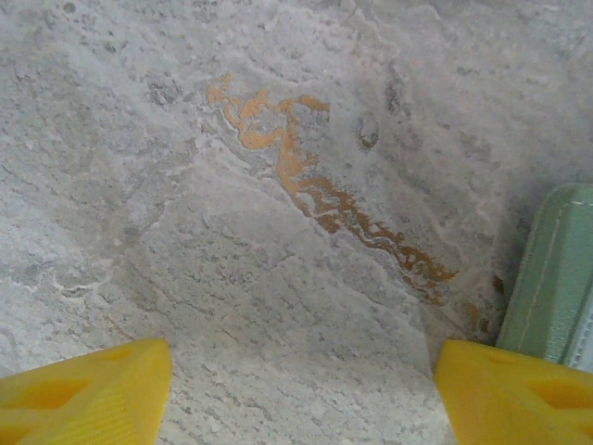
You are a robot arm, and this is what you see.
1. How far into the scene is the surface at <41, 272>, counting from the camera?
Approximately 99mm.
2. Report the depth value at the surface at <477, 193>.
Approximately 81mm.
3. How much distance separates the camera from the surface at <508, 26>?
Approximately 73mm.
